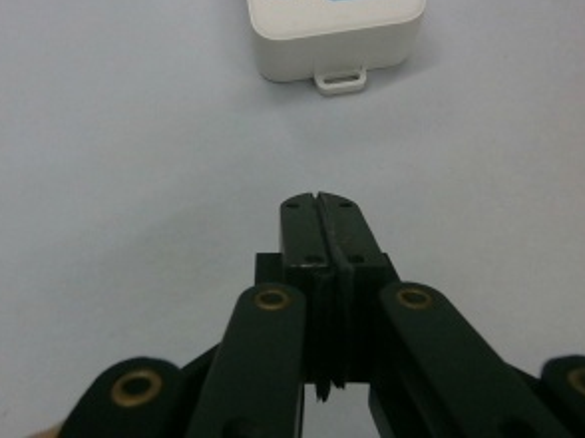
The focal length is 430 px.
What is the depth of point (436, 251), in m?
0.16
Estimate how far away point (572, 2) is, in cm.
20.5
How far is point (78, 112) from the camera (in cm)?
19.1
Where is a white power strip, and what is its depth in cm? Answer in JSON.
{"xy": [335, 8], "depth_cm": 17.0}
